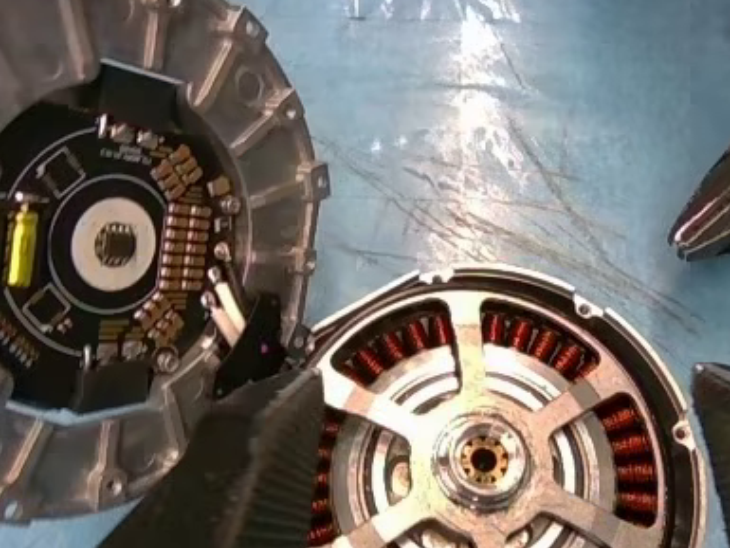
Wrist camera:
[request] How far into the scene is the lid at <52, 224>, counting from the camera?
[reply] 12.6 cm
[request] Please tell me the depth of the surface at <289, 103> as seen from the camera.
[reply] 15.3 cm
[request] Work out how far the lid at <52, 224> is from the spoked rotor at <486, 469>.
[reply] 9.1 cm
[request] please estimate depth for the spoked rotor at <486, 469>
[reply] 14.8 cm
[request] Would you say the surface at <548, 480> is behind the surface at <18, 232>, depth-wise, from the camera's view?
[reply] Yes
[request] So how far away from us is the surface at <264, 520> in this picture?
[reply] 7.4 cm
[request] camera to the surface at <427, 425> distance pls
[reply] 15.2 cm
[request] Taking depth into account, what's the distance between the surface at <548, 480> and the surface at <289, 103>?
[reply] 9.1 cm
